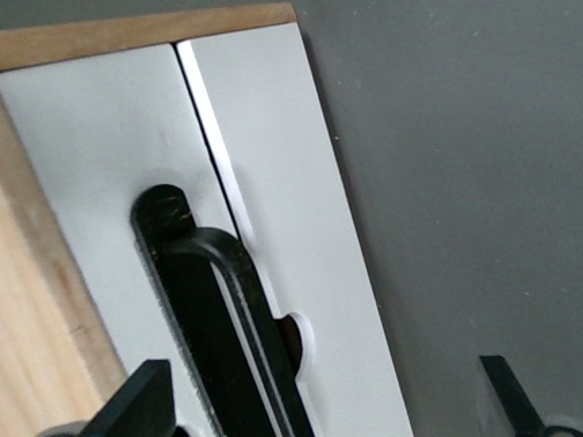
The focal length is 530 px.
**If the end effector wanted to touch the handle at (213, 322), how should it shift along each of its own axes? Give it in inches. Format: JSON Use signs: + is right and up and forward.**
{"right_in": -2.0, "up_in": 0.1, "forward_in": 2.2}

